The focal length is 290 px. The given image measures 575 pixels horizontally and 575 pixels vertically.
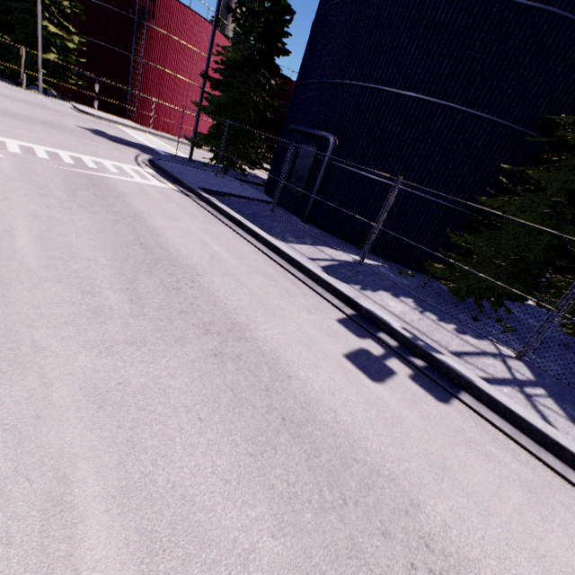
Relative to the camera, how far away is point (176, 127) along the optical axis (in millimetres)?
34375

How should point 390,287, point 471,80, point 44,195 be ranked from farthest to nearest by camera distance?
1. point 471,80
2. point 390,287
3. point 44,195

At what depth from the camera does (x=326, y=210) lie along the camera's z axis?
44.4ft

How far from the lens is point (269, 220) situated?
1258 centimetres

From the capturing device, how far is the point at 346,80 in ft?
40.3

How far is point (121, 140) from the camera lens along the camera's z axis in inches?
733

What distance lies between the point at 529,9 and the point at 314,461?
14.3m

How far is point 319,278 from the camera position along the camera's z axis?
7559 millimetres

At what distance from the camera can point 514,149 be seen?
10.5 metres

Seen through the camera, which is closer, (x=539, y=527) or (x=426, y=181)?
(x=539, y=527)

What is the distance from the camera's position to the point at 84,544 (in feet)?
6.45

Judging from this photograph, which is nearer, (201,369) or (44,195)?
(201,369)

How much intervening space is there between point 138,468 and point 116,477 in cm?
17

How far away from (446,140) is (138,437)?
42.5ft

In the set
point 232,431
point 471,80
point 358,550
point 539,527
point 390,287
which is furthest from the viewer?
point 471,80

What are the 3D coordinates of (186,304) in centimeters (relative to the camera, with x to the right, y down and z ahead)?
(-172, 28, 488)

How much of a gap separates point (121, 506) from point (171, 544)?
0.48 meters

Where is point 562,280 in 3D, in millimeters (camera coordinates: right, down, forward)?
(17615, -431, 18391)

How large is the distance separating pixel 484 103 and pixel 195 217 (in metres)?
10.8

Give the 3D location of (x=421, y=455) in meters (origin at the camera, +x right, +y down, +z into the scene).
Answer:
(1.72, 2.14, 3.68)

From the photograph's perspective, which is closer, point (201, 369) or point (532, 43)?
point (201, 369)

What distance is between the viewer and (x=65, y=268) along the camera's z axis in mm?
4641

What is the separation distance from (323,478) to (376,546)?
0.67m
